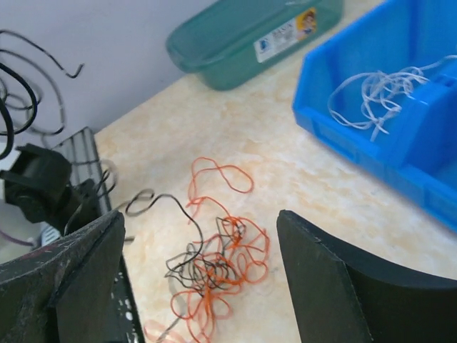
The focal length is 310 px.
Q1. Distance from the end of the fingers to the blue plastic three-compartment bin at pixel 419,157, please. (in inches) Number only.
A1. 10.1

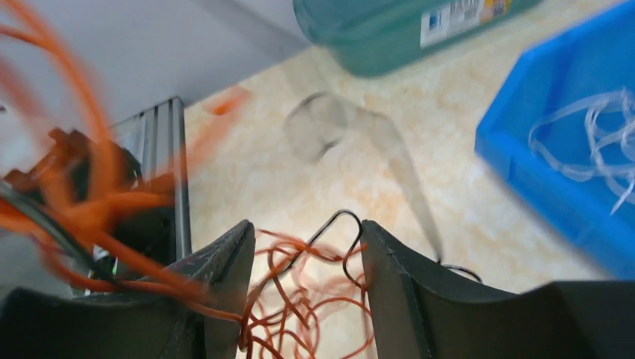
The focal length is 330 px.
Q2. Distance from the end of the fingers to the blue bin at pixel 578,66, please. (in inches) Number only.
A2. 10.2

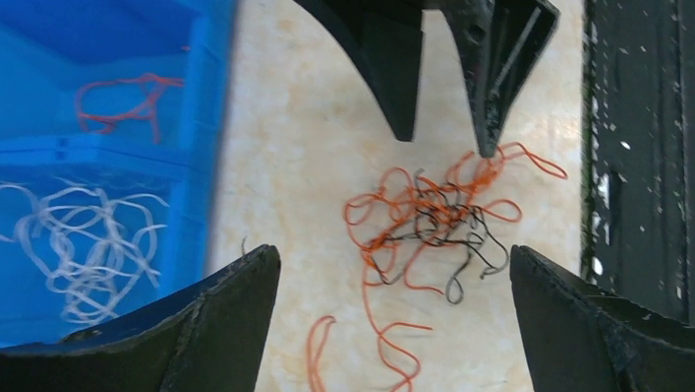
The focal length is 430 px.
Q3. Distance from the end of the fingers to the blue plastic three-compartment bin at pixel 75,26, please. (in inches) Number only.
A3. 17.4

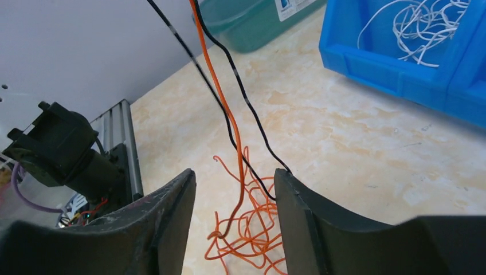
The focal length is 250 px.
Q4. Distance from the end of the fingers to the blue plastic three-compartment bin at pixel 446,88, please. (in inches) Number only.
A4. 7.2

